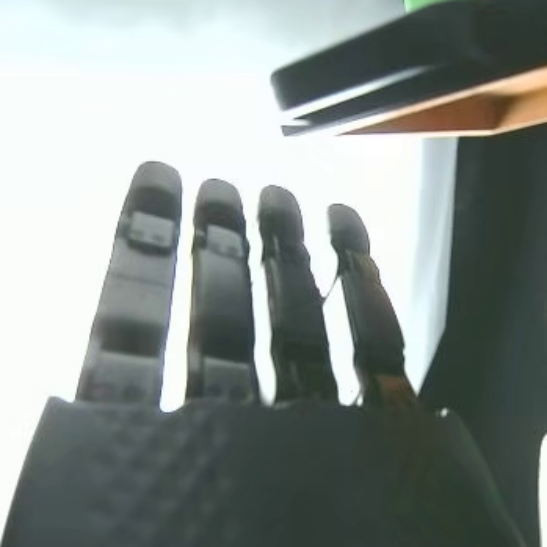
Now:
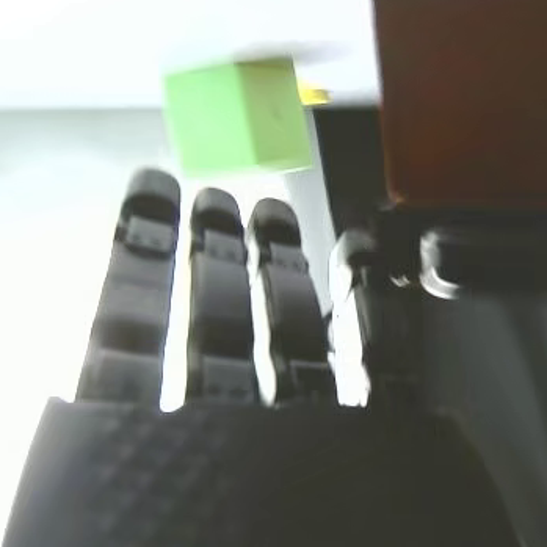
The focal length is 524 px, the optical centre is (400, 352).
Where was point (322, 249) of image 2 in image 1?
[439, 169]
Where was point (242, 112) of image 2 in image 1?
out of view
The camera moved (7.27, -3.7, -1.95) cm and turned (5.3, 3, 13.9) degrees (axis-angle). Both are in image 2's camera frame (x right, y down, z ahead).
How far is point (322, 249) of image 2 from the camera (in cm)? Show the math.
In image 1: (439, 169)
Lens distortion: small
Corrected for the turn = (439, 169) rotated by (-5.3, -3, -13.9) degrees = (373, 221)
Parallax in x = 373 − 322 = 51 px
Pixels from centre = 373 − 400 = -27 px
Depth = (focal length × move right − pixels from centre × move ahead) ÷ parallax = (524 × 7.27 − (-27) × (-1.95)) ÷ 51 = (3809.48 − 52.65) ÷ 51 = 3756.83 ÷ 51 = 73.7 cm
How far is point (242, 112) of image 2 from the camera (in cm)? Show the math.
In image 1: out of view, so can't triangulate
Depth by eye ≈ 30.1 cm
